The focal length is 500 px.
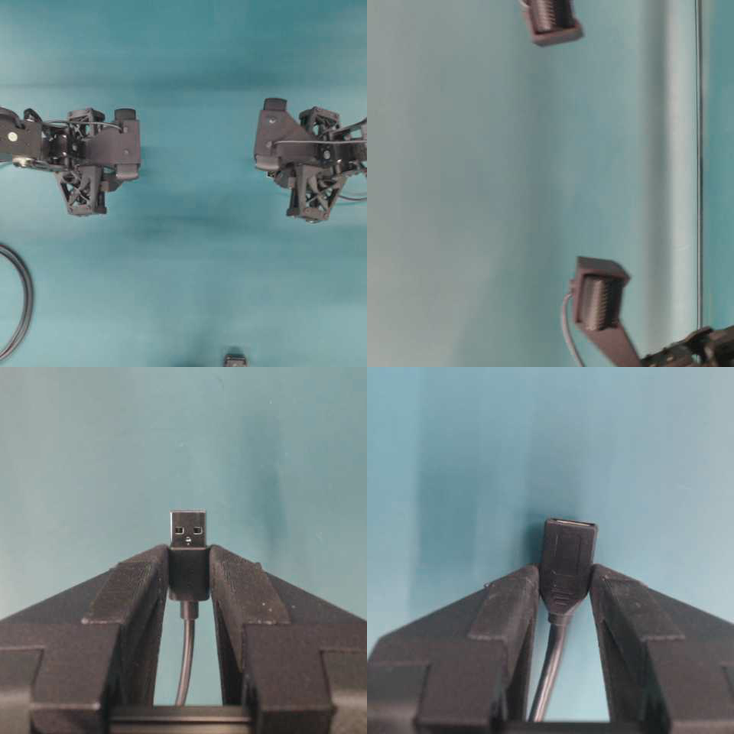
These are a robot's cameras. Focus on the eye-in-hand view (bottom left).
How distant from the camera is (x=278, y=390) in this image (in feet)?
0.627

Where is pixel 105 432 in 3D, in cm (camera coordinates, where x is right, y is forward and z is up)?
(-3.1, 20.1, 4.8)

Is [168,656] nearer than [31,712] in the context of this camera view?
No

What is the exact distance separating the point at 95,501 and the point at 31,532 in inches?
1.27

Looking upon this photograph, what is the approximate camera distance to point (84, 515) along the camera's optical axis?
210 millimetres

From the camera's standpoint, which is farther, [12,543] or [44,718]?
[12,543]

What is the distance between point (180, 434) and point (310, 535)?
0.066 metres

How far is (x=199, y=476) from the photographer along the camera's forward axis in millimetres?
201

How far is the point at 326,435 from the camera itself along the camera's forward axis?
0.632ft

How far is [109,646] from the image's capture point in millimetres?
76

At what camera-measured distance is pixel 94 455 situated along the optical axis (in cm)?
20.4

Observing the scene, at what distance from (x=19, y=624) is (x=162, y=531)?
0.131 m

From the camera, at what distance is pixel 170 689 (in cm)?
22.8

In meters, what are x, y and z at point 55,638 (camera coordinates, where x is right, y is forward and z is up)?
(-0.020, 0.077, -0.014)

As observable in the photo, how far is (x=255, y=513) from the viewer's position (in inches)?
7.98

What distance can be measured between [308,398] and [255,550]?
63 mm

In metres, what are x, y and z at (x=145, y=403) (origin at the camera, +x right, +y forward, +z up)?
(-0.015, 0.197, 0.058)

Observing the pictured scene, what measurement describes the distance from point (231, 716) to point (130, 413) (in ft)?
0.498

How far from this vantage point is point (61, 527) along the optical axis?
0.212 meters

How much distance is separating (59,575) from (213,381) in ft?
0.340

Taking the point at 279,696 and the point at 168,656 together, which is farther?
the point at 168,656
